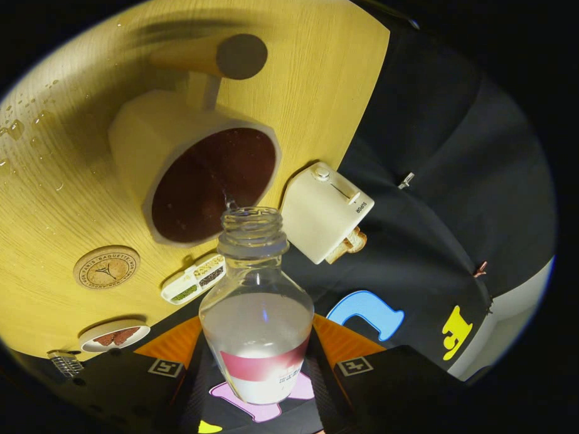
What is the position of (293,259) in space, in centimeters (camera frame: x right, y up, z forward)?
(1.7, -16.6, 68.2)

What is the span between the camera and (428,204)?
2.809 feet

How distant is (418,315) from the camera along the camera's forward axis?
0.621 metres

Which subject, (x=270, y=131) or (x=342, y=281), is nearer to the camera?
(x=270, y=131)

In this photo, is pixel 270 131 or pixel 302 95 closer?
pixel 270 131

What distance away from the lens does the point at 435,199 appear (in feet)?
2.691

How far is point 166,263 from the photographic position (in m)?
0.266

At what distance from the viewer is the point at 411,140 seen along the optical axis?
0.767 meters

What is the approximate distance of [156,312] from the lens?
331 mm

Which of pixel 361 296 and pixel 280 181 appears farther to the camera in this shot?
pixel 361 296

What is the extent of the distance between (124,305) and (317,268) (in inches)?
22.86

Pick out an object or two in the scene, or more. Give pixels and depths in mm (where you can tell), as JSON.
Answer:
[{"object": "cream ceramic cup", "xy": [137, 138], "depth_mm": 72}, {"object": "yellow wood-grain tabletop", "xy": [43, 201]}, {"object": "clear plastic bottle", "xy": [256, 320]}, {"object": "round cork coaster", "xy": [106, 267], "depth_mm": 161}]

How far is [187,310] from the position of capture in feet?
1.688

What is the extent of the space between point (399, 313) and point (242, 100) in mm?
851

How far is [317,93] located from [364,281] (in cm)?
67.0

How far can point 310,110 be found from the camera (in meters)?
0.295

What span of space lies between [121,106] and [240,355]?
0.662 ft

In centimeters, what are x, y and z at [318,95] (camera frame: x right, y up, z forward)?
(5.5, 22.8, 28.0)
